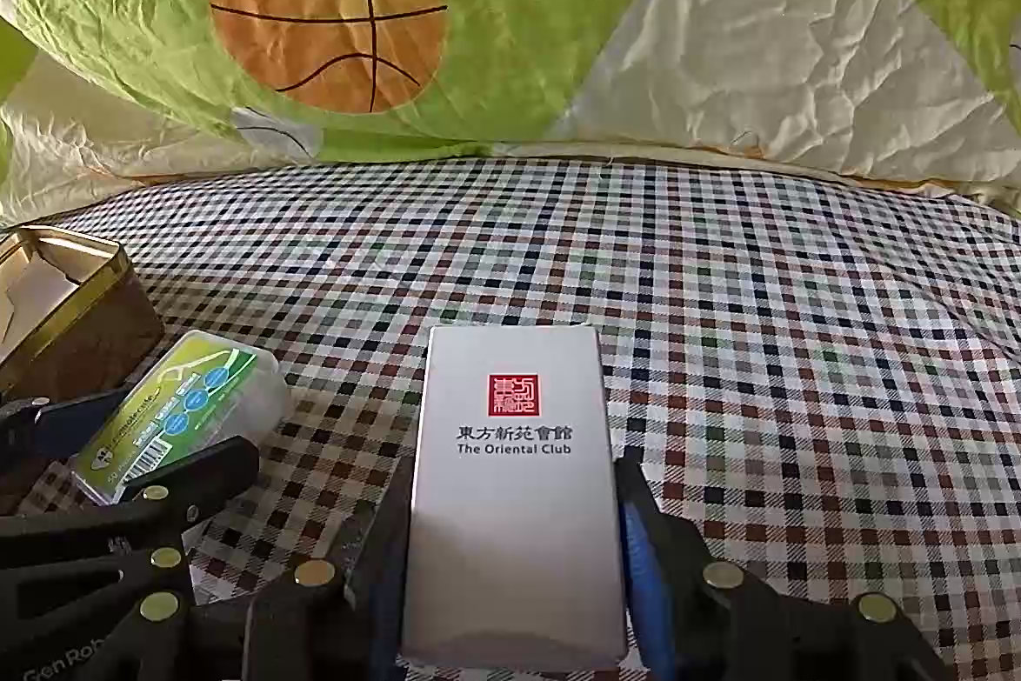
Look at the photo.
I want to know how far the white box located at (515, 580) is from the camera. 9.0 cm.
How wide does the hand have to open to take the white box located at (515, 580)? 4.0 cm.
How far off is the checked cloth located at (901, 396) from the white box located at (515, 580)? 18.2 cm.
